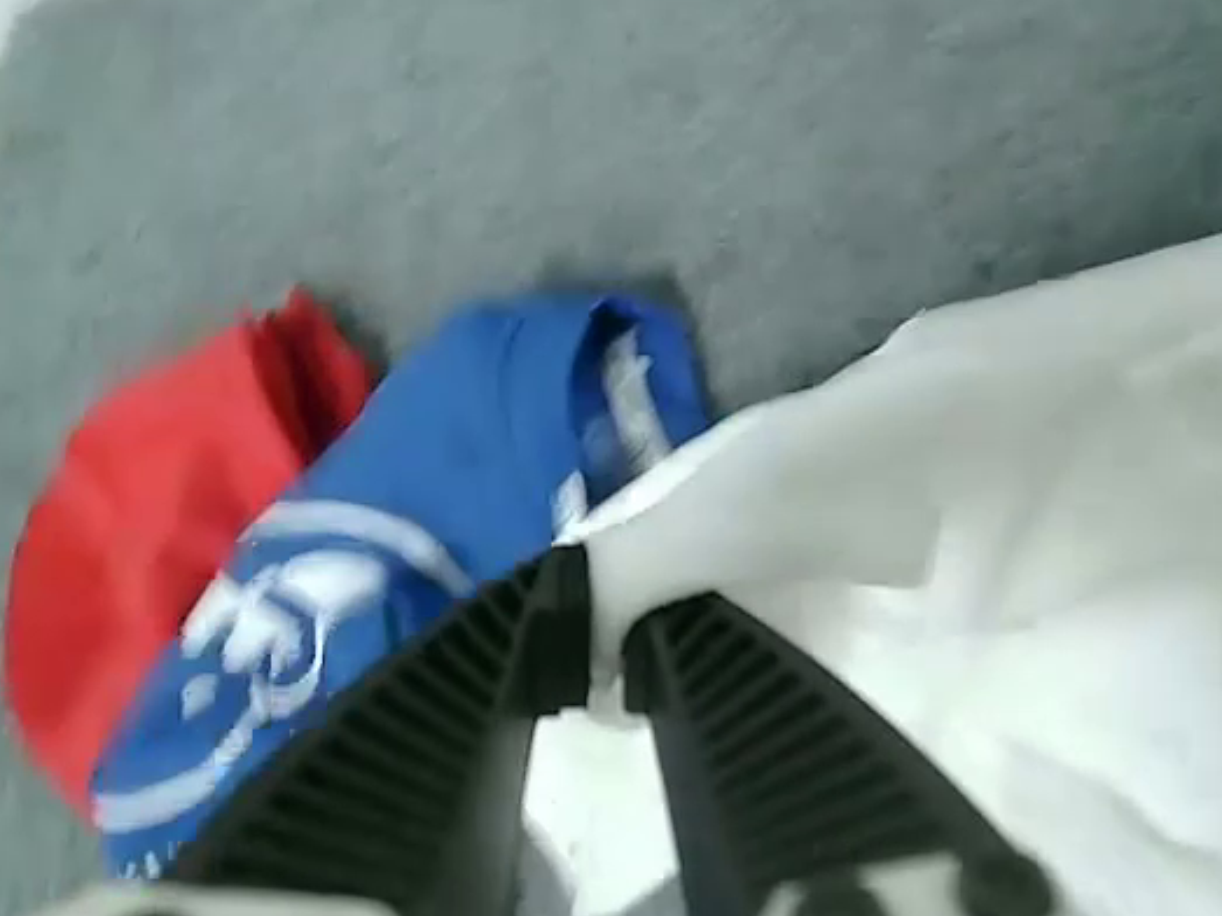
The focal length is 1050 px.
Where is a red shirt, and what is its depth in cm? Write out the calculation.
Location: (141, 510)
Opposite edges: (17, 720), (303, 290)
Span in the image = √((303 − 17)² + (720 − 290)²) = 516 px
Physical span ≈ 17.0 cm
Distance = focal length × physical span / span in the image = 1050 × 17.0 / 516 = 34.6 cm
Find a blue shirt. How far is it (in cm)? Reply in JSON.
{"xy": [456, 510], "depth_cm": 30.5}
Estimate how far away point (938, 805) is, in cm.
8.5
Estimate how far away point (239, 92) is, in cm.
42.7
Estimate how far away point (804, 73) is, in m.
0.32
